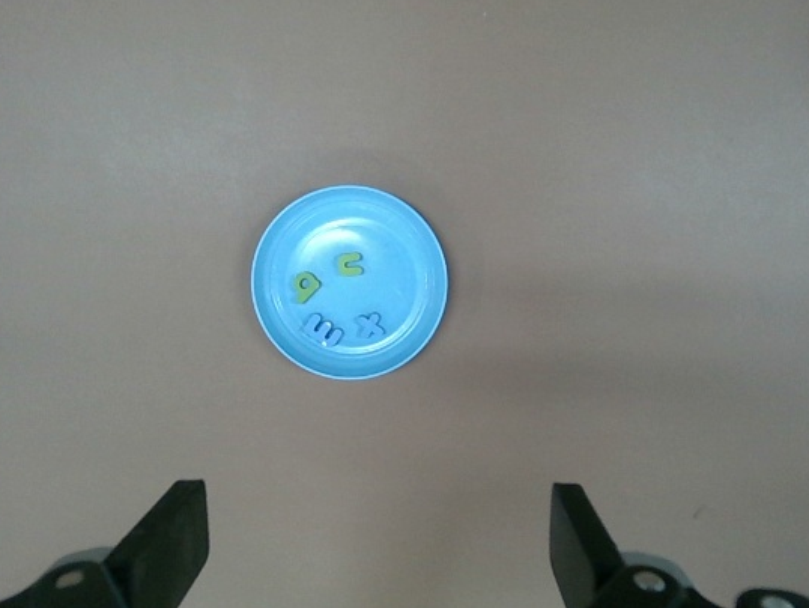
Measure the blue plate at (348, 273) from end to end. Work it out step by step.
Physical span: about 19.9 cm
Edges: (280, 212), (418, 351)
Span in the image = sqrt((418 - 280)^2 + (351 - 212)^2) = 196 px
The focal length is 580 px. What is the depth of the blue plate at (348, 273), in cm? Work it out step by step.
Depth = focal length * physical span / span in the image = 580 * 19.9 / 196 = 58.9 cm
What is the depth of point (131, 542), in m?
0.12
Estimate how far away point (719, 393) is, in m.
0.65
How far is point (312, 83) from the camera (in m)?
0.59
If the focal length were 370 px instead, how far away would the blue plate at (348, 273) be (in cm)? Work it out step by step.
Depth = focal length * physical span / span in the image = 370 * 19.9 / 196 = 37.6 cm
